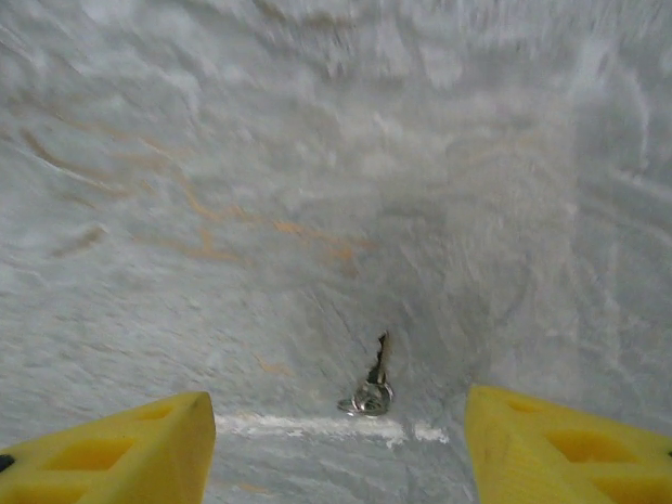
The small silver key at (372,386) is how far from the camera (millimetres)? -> 148 millimetres
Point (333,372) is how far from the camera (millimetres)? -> 150 millimetres
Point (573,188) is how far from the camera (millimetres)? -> 136 millimetres
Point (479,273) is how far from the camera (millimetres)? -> 141 millimetres
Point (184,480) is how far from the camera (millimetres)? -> 79 millimetres
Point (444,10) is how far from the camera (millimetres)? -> 139 millimetres
